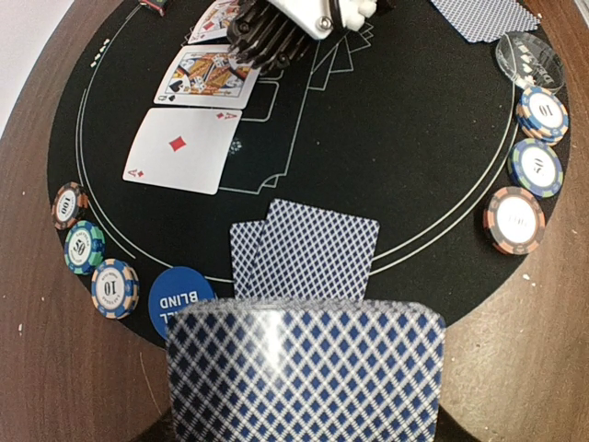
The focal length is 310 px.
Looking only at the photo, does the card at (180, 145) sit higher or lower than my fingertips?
The card at (180, 145) is higher in the photo.
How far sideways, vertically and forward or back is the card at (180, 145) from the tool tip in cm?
Shift 8.8 cm left, 5.9 cm up and 14.4 cm forward.
